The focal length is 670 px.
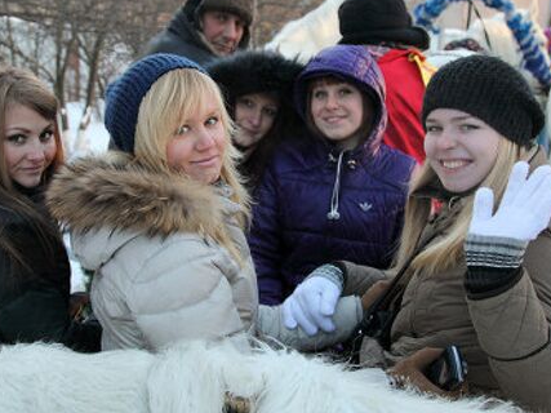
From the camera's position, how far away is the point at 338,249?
2.49 m

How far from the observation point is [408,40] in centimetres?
347

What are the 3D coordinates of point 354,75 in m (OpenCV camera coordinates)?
(0.29, -0.47, 2.44)

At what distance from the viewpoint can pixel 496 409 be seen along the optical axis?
1.30 meters

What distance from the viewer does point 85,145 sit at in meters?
12.1

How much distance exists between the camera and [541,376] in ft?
4.54

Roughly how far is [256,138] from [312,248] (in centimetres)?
54

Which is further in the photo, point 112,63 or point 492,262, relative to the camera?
point 112,63

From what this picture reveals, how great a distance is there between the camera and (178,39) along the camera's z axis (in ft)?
12.7

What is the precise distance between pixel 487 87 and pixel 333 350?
934mm

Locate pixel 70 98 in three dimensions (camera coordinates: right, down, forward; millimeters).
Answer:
(-4945, -2596, 16218)

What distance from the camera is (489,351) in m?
1.39

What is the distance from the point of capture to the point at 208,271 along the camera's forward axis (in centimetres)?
157

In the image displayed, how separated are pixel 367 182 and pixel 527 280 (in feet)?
3.73

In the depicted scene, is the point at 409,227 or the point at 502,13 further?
the point at 502,13

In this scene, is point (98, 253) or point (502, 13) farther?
point (502, 13)

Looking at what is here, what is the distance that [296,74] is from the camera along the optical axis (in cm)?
268

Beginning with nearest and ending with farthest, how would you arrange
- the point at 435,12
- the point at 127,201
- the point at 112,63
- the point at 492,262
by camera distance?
the point at 492,262 → the point at 127,201 → the point at 435,12 → the point at 112,63

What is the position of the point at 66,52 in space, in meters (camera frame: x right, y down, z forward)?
(-3.25, -2.40, 10.49)

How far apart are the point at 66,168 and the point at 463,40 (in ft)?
14.0

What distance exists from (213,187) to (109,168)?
0.99 ft

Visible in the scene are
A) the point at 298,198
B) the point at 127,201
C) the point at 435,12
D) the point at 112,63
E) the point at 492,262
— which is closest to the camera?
the point at 492,262

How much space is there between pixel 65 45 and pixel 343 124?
7923mm
